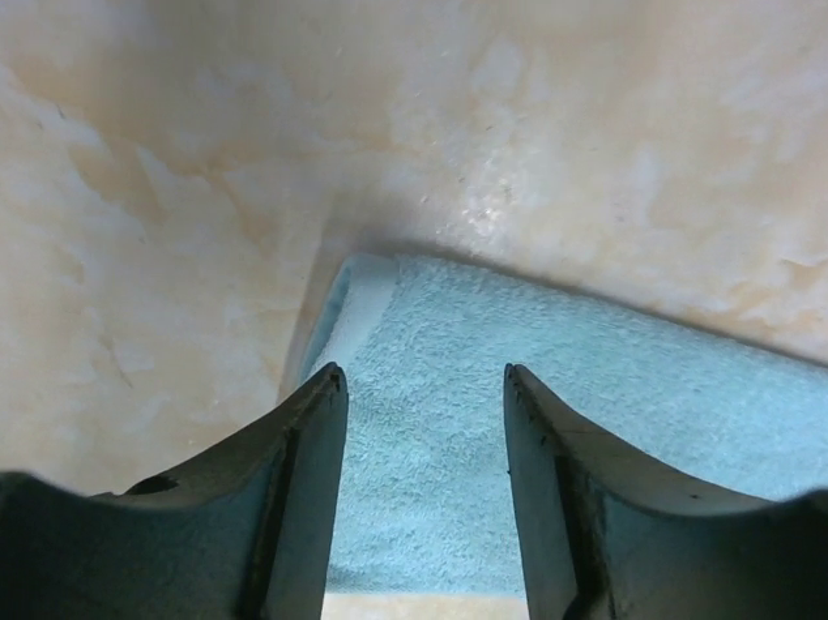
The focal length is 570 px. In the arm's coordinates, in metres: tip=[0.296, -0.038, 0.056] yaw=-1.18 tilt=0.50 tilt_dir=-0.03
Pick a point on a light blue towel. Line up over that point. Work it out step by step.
Light blue towel: at (779, 427)
Going straight down, the gripper lands at: (394, 309)
Gap right in the picture ≈ 0.184 m
Gap up in the picture ≈ -0.081 m
Picture right, in the arm's axes = (cos(yaw), sin(yaw)) = (cos(-1.18), sin(-1.18)) = (0.381, -0.925)
Picture up, in the arm's axes = (-sin(yaw), cos(yaw)) = (0.925, 0.381)
Move = gap right × picture right + gap up × picture up = 0.184 × (0.381, -0.925) + (-0.081) × (0.925, 0.381) = (-0.005, -0.201) m
New position = tip + move = (0.296, -0.038) + (-0.005, -0.201) = (0.291, -0.239) m
Distance to move = √((-0.005)² + (-0.201)²) = 0.201 m
Lined up to begin with (within 0.02 m)? 0.201 ≥ 0.02, so no
